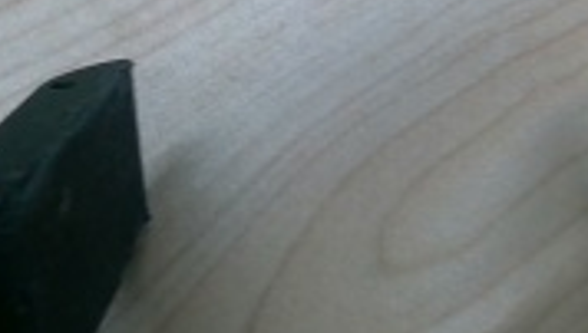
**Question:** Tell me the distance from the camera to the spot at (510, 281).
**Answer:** Approx. 9.9cm

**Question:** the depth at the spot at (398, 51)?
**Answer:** Approx. 11.1cm

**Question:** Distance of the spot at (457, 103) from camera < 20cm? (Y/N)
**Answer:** Y

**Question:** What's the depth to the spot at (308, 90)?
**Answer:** Approx. 10.9cm

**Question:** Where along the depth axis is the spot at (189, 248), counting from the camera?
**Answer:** Approx. 10.3cm

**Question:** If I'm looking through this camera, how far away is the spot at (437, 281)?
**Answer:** Approx. 10.0cm

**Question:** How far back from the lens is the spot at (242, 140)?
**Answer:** Approx. 10.7cm

